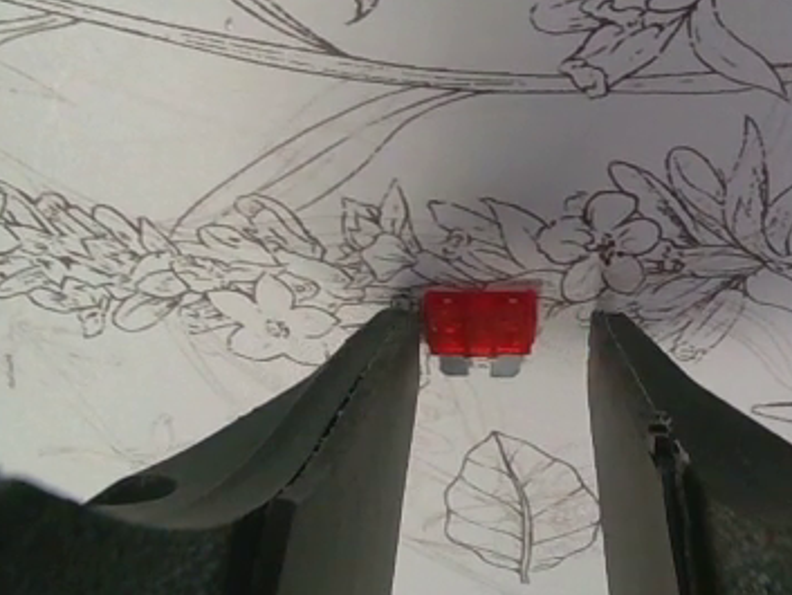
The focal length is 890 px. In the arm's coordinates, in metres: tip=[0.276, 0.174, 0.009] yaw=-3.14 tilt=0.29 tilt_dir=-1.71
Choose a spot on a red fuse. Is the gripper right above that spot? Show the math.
Red fuse: at (472, 324)
Spot straight below the gripper: (482, 330)
Gap right in the picture ≈ -0.002 m
Gap up in the picture ≈ 0.001 m
Picture right, in the arm's axes = (cos(yaw), sin(yaw)) = (cos(-3.14), sin(-3.14)) = (-1.000, -0.002)
Picture up, in the arm's axes = (-sin(yaw), cos(yaw)) = (0.002, -1.000)
Move = gap right × picture right + gap up × picture up = -0.002 × (-1.000, -0.002) + 0.001 × (0.002, -1.000) = (0.002, -0.001) m
Goal = tip + move = (0.276, 0.174) + (0.002, -0.001) = (0.278, 0.173) m
Length of the move = √(0.002² + (-0.001)²) = 0.002 m
Lined up (within 0.02 m)? 0.002 < 0.02, so yes
